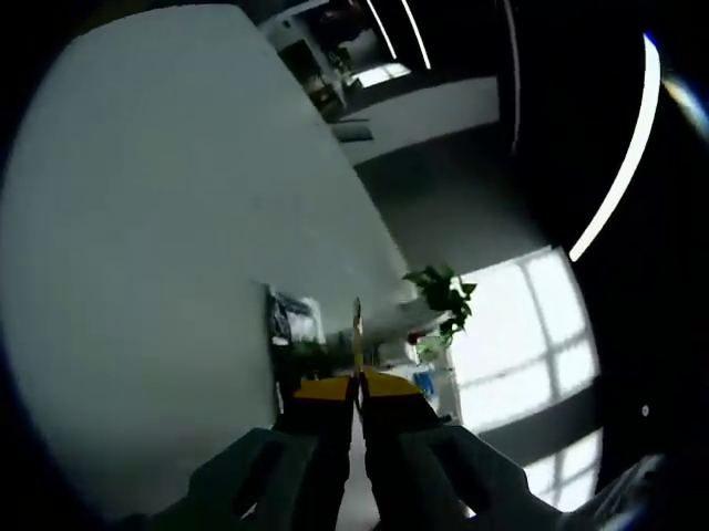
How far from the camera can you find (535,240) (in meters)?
2.27

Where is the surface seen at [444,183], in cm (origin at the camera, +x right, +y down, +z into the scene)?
(118.4, -113.7, 295.6)

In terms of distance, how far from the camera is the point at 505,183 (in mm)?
2656

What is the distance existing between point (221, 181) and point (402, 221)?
9.455ft

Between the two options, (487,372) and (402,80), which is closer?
(487,372)

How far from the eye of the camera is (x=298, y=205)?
1.274ft

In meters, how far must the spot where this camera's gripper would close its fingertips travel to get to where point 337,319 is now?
0.28

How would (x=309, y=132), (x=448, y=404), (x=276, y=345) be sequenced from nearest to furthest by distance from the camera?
(x=276, y=345), (x=309, y=132), (x=448, y=404)

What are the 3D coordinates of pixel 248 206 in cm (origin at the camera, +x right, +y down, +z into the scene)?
(-13.3, -7.2, 25.7)

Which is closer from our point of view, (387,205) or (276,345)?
(276,345)

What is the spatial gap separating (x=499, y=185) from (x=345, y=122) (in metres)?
2.43

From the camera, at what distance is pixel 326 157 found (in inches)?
25.02

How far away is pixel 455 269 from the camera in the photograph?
252.5cm

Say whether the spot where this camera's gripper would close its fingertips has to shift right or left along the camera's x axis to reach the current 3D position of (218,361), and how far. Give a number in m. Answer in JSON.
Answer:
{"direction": "left", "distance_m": 0.113}

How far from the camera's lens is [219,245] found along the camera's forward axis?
199mm

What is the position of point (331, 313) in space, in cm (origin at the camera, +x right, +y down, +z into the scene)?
(-4.5, 8.0, 38.6)

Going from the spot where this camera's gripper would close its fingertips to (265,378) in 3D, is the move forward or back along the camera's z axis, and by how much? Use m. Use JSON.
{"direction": "forward", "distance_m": 0.074}

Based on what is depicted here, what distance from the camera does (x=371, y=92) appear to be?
2.26 m

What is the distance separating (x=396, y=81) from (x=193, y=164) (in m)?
3.04

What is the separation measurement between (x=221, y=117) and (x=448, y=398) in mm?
2535

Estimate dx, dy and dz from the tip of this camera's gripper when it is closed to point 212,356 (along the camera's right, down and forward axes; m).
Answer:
(-0.116, 0.023, 0.029)

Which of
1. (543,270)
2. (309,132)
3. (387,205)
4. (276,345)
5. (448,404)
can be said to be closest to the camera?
(276,345)

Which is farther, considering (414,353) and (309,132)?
(309,132)

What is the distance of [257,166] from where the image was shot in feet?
0.96

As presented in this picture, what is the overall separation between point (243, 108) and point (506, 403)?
2841mm

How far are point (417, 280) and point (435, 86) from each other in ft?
7.36

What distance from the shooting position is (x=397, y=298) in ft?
3.33
